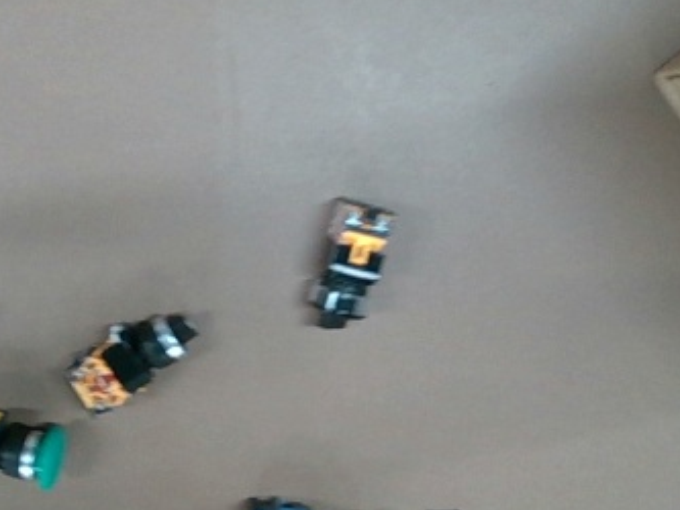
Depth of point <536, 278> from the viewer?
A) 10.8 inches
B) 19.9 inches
B) 19.9 inches
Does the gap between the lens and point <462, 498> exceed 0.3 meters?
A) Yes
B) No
A) Yes
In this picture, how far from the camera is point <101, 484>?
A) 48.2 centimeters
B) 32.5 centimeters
A) 48.2 centimeters
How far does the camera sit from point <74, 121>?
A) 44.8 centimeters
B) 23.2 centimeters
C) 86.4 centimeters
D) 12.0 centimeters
A) 44.8 centimeters
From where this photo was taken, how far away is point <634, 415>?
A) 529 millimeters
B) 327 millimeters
A) 529 millimeters
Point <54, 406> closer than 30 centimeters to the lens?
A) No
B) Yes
A) No
